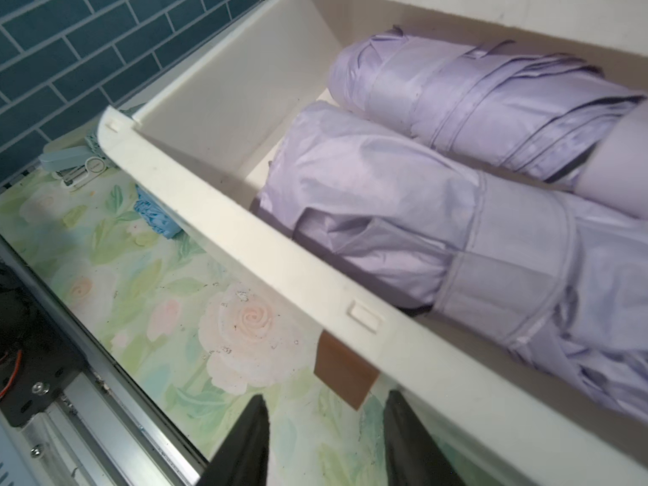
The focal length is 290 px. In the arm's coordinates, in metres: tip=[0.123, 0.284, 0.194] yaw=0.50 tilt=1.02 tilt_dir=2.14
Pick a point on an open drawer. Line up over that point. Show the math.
Open drawer: at (243, 223)
Where the gripper would land: (342, 420)
Offset right in the picture ≈ -0.022 m
Offset up in the picture ≈ 0.045 m
Picture right, in the arm's axes = (cos(yaw), sin(yaw)) = (cos(0.50), sin(0.50)) = (0.878, 0.479)
Picture up, in the arm's axes = (-sin(yaw), cos(yaw)) = (-0.479, 0.878)
Move = offset right × picture right + offset up × picture up = -0.022 × (0.878, 0.479) + 0.045 × (-0.479, 0.878) = (-0.041, 0.029) m
New position = tip + move = (0.123, 0.284) + (-0.041, 0.029) = (0.082, 0.313) m
Distance to move = √((-0.041)² + 0.029²) = 0.050 m
Lined up before moving (within 0.02 m)? 0.050 ≥ 0.02, so no
